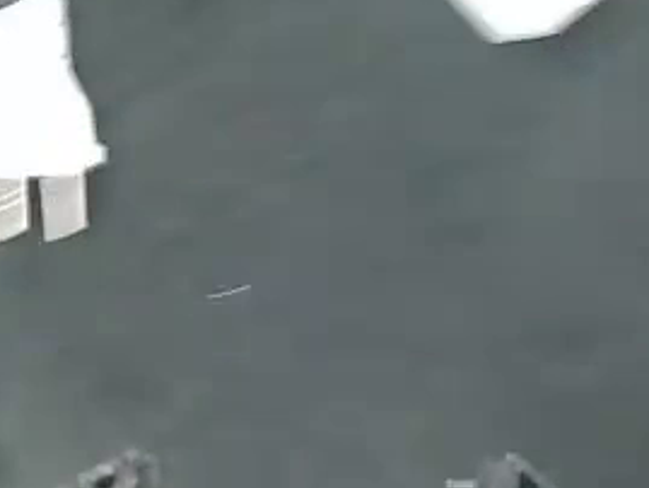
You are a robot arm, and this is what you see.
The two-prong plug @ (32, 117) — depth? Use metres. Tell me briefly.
The two-prong plug @ (32, 117) sits 0.244 m from the camera.

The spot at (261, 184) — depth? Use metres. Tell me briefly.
The spot at (261, 184) sits 0.252 m from the camera.

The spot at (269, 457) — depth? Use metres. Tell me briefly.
The spot at (269, 457) sits 0.251 m from the camera.

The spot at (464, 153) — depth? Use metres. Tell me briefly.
The spot at (464, 153) sits 0.261 m from the camera.

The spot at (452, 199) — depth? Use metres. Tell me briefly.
The spot at (452, 199) sits 0.260 m from the camera.

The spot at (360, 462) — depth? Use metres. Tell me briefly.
The spot at (360, 462) sits 0.254 m from the camera.

